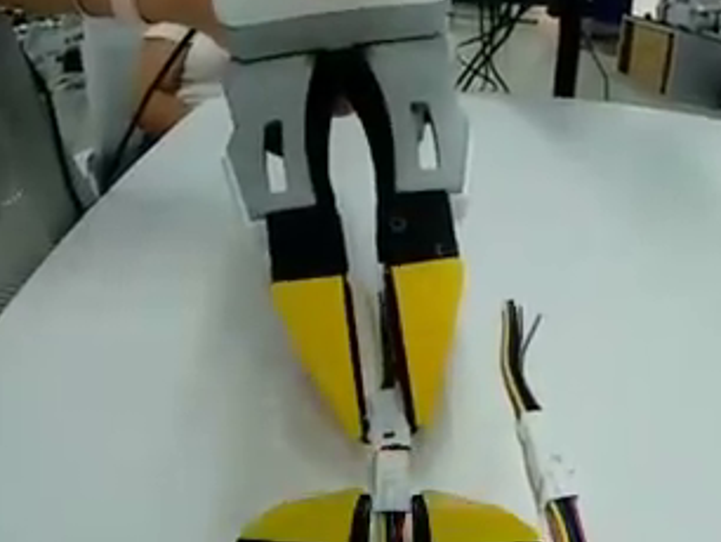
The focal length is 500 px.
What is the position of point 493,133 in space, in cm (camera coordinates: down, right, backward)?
(-12.4, 11.8, -42.3)

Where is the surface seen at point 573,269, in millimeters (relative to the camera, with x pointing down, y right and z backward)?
(-1, 109, -238)

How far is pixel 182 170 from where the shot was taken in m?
0.359

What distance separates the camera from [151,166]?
36.9 centimetres

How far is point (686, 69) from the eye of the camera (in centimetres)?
356.4

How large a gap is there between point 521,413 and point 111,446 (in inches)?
5.64

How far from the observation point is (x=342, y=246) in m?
0.147

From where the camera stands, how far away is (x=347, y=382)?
14.5 cm

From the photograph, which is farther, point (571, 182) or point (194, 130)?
point (194, 130)

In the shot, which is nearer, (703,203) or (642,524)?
(642,524)

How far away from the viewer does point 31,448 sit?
0.146 m

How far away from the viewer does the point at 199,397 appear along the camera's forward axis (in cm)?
17.3

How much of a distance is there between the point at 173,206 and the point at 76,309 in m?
0.109

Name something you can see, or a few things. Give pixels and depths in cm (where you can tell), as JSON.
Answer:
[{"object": "spare cable", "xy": [552, 463]}, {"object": "small white connectors", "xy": [389, 470], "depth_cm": 13.4}]

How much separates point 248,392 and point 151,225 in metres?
0.157

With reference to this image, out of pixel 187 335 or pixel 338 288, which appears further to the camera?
pixel 187 335

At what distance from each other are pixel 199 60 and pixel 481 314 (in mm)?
888

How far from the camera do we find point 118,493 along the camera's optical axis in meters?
0.135
